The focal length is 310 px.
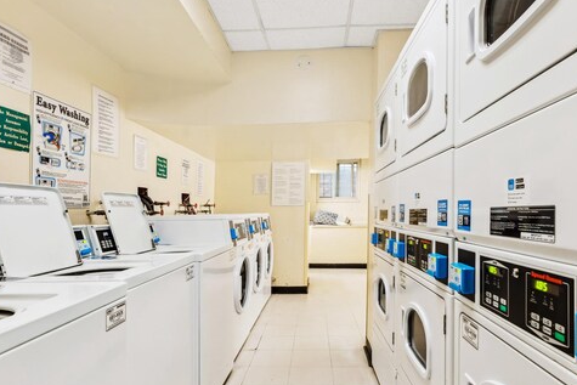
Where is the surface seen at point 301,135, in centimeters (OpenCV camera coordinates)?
(15, -59, 326)

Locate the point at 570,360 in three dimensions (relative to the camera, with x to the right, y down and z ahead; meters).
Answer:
(0.49, 0.29, 0.50)

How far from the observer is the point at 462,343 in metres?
0.88

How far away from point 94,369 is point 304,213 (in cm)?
355

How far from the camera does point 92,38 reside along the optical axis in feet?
6.99

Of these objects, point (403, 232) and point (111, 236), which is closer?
point (403, 232)

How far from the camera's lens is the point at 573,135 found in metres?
0.52

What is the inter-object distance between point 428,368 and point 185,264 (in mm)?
1119

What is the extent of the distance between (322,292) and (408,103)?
3.46 meters

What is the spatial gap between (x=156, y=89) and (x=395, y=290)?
2380mm

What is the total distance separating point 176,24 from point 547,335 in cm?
223

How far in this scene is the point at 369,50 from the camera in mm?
2728

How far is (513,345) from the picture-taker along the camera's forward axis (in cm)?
65

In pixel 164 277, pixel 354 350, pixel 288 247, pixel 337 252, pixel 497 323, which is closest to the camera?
pixel 497 323

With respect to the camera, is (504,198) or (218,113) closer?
(504,198)

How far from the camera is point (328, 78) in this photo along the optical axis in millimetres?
2723

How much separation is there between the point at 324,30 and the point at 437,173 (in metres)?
1.86

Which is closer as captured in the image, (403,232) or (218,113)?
(403,232)

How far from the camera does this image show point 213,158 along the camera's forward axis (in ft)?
14.4

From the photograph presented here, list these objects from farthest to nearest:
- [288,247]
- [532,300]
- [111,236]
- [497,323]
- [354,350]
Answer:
[288,247] > [354,350] > [111,236] > [497,323] > [532,300]

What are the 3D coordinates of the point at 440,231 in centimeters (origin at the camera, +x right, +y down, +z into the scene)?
(54, 14, 105)

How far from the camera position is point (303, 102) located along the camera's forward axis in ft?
8.93

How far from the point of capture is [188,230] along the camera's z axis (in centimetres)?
218
